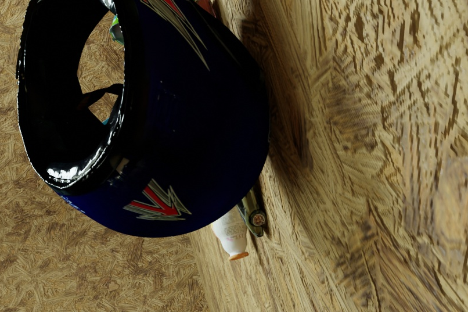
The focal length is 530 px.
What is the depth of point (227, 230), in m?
0.87
